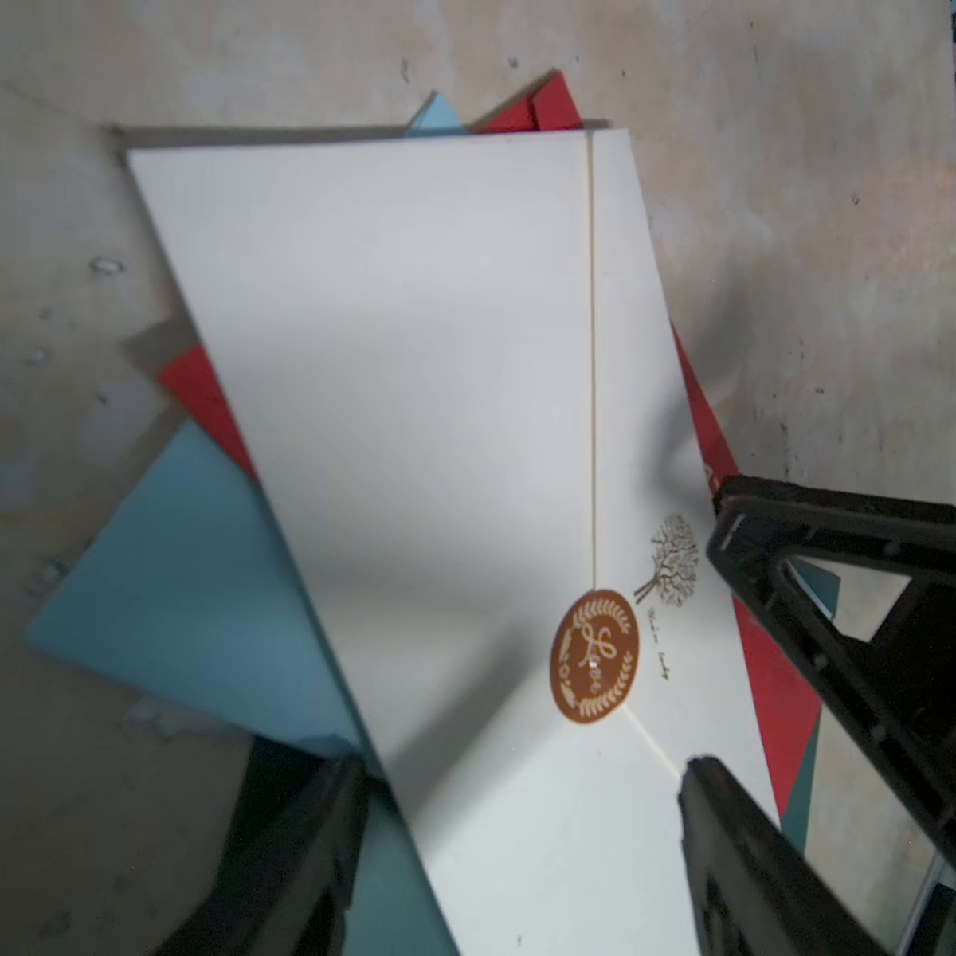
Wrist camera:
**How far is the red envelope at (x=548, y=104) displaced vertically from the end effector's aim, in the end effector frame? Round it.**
0.10 m up.

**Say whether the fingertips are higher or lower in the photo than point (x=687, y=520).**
Lower.

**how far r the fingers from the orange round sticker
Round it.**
0.04 m.

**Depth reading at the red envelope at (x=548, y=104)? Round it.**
0.12 m.

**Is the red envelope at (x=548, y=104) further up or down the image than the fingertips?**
Up.

